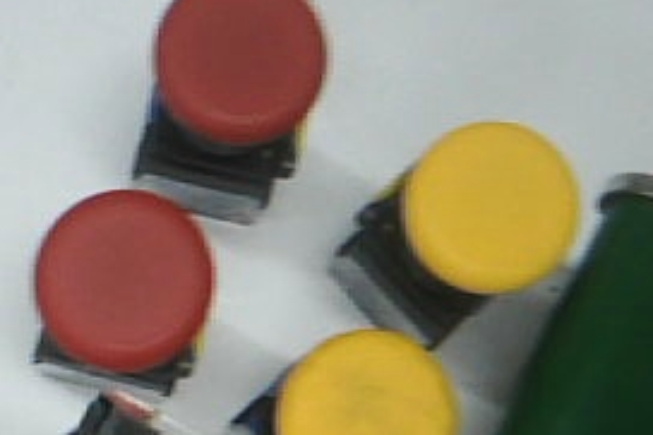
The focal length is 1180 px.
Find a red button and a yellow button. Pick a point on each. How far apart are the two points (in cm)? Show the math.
Red button: at (241, 37), depth ≈ 25.2 cm
Yellow button: at (490, 198), depth ≈ 25.3 cm
Difference across the image ≈ 6.3 cm
Depth difference = 25.3 − 25.2 = 0.1 cm
Distance = √(difference across the image² + depth difference²) = √(6.3² + 0.1²) = 6.3 cm
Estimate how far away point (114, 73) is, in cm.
32.6
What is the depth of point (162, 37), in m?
0.251
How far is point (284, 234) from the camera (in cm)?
32.6
